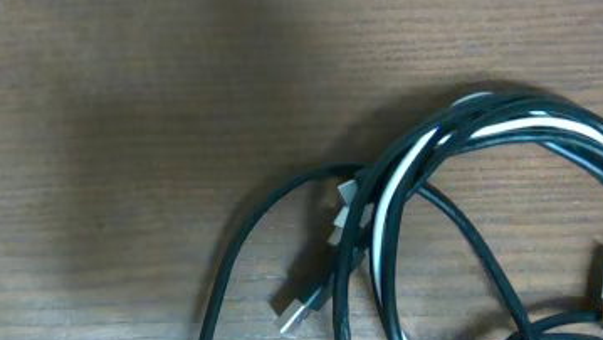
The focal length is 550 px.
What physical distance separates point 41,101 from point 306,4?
105 mm

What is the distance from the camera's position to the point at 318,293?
0.19 meters

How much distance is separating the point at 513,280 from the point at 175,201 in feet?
0.42

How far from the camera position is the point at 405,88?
214 mm

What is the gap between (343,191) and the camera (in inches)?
7.53

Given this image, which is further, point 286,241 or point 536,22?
point 536,22

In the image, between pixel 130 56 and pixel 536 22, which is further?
pixel 536 22

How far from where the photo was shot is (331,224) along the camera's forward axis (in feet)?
0.67

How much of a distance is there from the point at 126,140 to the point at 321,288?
8.9 centimetres

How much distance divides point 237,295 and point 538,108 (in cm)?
12.4

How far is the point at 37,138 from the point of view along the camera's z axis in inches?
7.57

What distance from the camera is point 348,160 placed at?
20.8 cm

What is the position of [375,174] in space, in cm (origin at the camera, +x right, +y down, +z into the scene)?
(2.5, 0.2, 19.3)

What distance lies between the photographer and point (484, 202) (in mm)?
213

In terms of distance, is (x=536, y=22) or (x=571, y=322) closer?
(x=571, y=322)

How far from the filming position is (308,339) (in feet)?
0.64

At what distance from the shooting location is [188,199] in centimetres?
19.7

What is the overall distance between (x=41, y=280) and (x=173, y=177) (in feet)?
0.20

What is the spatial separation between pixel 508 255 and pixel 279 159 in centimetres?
9.3

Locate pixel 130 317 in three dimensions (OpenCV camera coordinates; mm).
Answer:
(-62, 53, 188)

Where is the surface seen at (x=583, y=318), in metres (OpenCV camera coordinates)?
(0.101, 0.054, 0.203)
